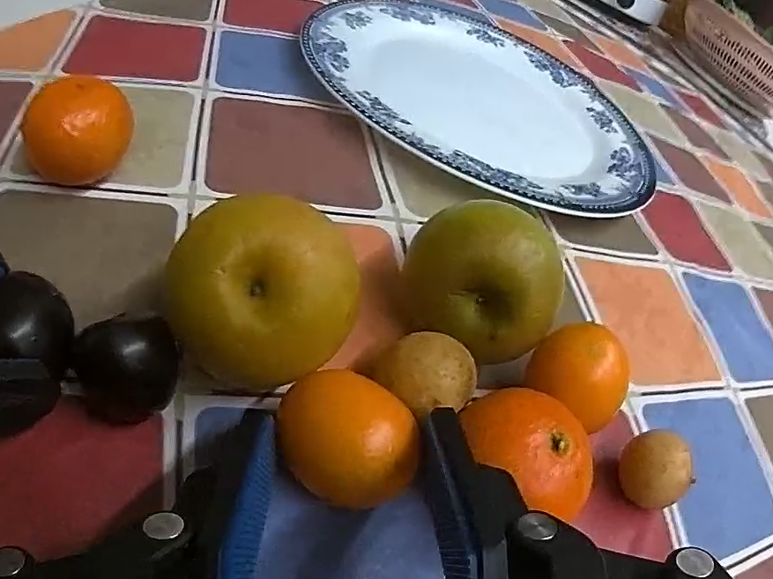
Could a parallel gripper set to 2.1 centimetres close around the yellow-green fruit @ [263, 273]?
No

From the camera, how far is the blue-patterned white plate in centimetres? Round it.
About 29 centimetres

Figure out whether the small orange @ [78, 126] or the yellow-green fruit @ [263, 273] is nearer the camera.
The yellow-green fruit

